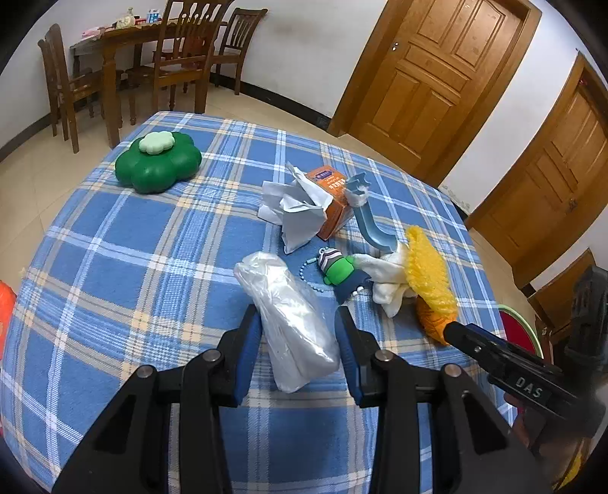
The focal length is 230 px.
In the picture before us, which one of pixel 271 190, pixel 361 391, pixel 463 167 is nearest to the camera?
pixel 361 391

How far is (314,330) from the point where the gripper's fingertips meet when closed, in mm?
25

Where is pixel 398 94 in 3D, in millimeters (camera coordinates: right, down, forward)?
(764, -1235, 1419)

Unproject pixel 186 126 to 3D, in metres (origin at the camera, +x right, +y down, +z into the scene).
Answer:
(-0.166, -0.180, 0.271)

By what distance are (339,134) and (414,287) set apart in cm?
189.8

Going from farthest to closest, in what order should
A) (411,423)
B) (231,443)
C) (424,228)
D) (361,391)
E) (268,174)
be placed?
(424,228), (268,174), (231,443), (361,391), (411,423)

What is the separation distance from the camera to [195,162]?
20.6 centimetres

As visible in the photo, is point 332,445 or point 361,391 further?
point 332,445

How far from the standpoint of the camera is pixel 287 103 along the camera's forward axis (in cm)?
173.6

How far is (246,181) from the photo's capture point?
0.768ft

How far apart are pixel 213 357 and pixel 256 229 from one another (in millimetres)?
140

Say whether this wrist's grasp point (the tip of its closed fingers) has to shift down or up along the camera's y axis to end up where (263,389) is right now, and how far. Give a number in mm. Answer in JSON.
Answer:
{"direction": "down", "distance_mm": 52}

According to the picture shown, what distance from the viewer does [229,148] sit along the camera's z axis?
0.866ft

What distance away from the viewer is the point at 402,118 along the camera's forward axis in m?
1.528

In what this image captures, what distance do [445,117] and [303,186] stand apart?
187.5cm

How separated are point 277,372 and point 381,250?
0.449 ft

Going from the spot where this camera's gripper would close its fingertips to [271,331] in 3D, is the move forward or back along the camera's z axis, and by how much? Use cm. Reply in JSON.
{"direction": "back", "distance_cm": 2.2}

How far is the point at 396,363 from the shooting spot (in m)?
0.072

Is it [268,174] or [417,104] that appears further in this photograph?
[417,104]

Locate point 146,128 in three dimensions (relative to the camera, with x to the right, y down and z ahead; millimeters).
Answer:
(-224, -178, 247)

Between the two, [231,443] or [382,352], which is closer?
[382,352]

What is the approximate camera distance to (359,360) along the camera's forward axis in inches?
3.05

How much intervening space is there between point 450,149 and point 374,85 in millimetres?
787

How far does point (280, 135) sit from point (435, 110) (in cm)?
173.1

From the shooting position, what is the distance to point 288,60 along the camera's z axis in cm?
146.6

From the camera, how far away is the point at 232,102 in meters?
1.656

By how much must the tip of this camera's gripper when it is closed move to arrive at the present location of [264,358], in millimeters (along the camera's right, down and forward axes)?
(-24, 35, 10)
